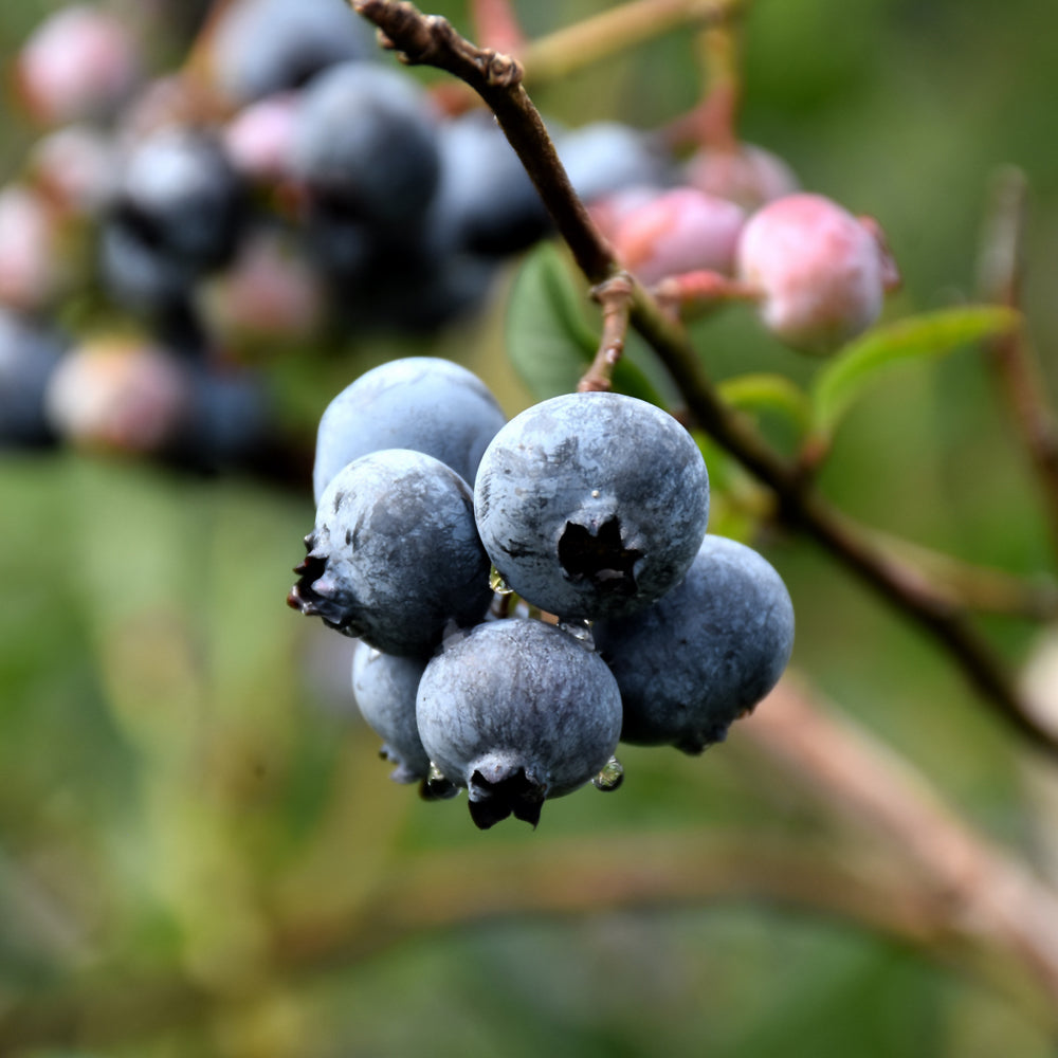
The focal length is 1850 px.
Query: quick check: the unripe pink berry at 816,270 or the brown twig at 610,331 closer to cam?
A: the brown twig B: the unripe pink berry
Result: A
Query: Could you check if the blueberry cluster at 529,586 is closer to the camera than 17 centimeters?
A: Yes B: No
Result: A
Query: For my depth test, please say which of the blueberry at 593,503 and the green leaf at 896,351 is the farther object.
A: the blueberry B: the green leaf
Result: B
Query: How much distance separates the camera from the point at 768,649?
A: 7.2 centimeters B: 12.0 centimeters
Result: B
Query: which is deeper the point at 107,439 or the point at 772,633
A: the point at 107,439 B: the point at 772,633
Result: A
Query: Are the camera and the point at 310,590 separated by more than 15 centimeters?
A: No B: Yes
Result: A
